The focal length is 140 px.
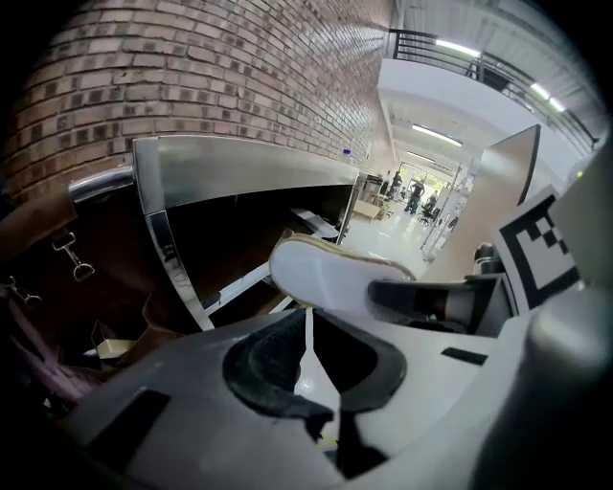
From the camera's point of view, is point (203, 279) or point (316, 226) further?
point (316, 226)

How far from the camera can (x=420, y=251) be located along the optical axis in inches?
104.70

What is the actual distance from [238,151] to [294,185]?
5.91 inches

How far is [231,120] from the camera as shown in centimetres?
50.1

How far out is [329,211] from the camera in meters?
0.806

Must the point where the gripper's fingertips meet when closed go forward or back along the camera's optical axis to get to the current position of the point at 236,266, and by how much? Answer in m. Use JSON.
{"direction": "forward", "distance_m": 0.274}

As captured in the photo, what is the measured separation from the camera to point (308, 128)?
93.2 cm

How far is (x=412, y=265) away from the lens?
6.901 ft

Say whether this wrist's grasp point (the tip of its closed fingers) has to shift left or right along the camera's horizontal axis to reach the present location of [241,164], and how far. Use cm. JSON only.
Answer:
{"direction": "left", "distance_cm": 10.2}

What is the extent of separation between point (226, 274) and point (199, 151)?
1.002ft

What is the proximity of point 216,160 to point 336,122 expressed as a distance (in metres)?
1.532

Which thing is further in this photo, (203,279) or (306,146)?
(306,146)

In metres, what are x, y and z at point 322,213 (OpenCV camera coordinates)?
(0.085, -0.168, 0.833)

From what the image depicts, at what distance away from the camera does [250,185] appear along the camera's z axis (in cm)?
21.2

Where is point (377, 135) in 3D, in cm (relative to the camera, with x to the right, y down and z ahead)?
(148.0, -227.0, 247.5)

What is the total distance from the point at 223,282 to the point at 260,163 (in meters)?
0.288

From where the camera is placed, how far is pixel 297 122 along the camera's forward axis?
81.7 centimetres

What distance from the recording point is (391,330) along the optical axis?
0.197 feet

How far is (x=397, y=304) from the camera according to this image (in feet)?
0.398

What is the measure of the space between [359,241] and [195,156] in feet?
8.295

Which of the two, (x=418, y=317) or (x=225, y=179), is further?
(x=225, y=179)

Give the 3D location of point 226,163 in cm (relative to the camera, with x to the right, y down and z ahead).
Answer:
(-10.8, -10.6, 16.4)

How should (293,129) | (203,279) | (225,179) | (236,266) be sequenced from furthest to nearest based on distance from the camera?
(293,129) > (236,266) > (203,279) > (225,179)

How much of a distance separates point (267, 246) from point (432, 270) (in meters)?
1.817

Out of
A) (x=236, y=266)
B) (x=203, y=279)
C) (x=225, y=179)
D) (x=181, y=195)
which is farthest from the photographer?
(x=236, y=266)

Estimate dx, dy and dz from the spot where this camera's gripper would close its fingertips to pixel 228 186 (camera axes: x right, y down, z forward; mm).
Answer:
(-119, -133, 71)

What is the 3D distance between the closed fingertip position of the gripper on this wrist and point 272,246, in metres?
0.416
